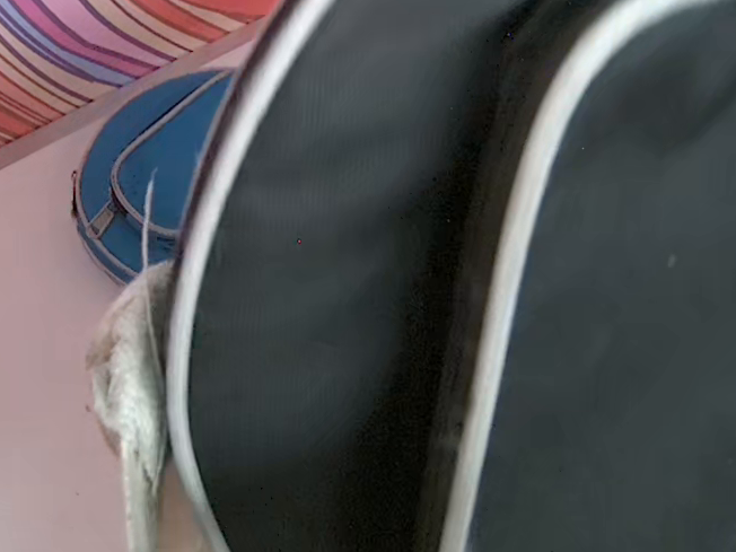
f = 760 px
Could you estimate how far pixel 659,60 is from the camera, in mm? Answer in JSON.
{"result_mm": 125}
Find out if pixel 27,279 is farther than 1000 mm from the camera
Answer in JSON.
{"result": false}
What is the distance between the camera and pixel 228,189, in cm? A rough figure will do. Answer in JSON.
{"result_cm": 12}
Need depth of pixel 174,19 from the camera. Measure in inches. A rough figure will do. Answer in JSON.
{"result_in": 25}
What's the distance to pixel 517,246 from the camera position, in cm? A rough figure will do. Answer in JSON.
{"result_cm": 13}
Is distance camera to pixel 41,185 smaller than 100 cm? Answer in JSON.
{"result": true}
